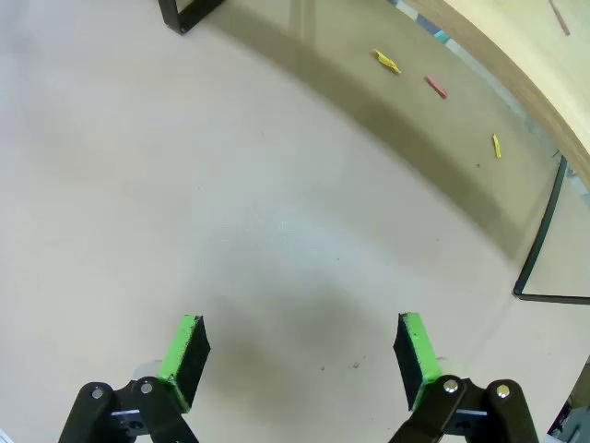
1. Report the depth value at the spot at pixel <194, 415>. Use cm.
The depth is 22.4 centimeters.
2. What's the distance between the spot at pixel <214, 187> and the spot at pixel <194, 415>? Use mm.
It's about 178 millimeters.
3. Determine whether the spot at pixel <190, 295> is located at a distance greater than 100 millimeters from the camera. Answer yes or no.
yes
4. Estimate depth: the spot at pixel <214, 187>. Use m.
Around 0.242 meters.
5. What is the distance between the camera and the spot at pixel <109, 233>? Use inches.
Close to 9.0 inches.
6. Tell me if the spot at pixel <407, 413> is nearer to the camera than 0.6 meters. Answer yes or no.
yes
